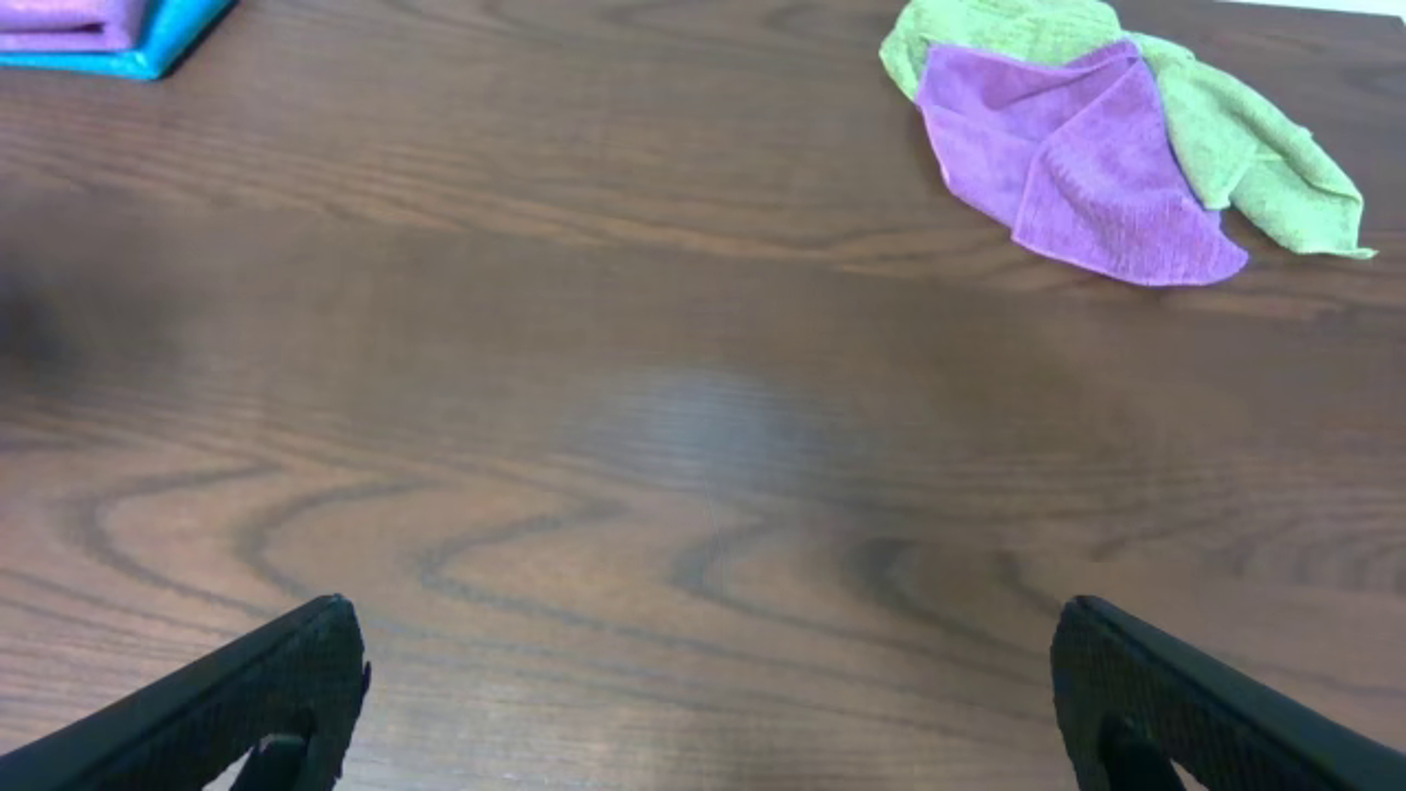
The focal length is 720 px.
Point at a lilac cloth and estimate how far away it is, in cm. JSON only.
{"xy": [1046, 132], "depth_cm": 50.8}
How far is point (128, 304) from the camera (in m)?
0.445
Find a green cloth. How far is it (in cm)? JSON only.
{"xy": [1257, 165], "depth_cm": 50.0}
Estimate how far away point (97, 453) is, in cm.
39.8
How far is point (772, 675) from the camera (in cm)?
35.4
